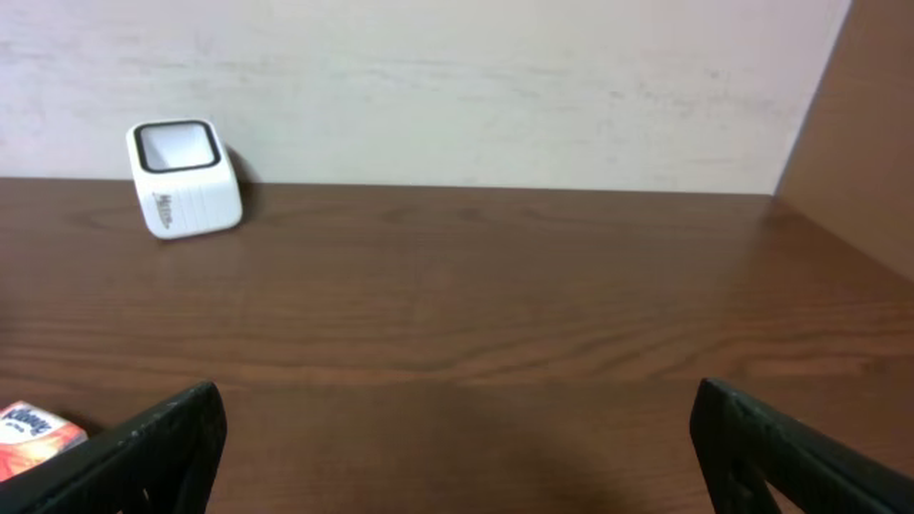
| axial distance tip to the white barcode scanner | 0.359 m |
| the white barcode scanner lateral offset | 0.259 m left |
